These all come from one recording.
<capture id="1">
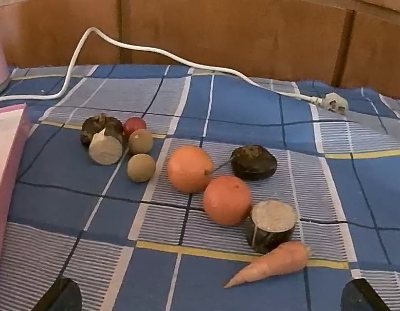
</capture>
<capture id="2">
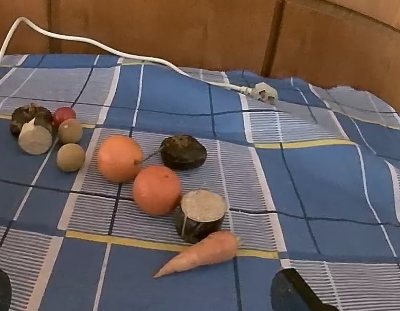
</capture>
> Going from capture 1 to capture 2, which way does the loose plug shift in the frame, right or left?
Left.
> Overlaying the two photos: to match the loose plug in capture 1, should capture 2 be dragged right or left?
Right.
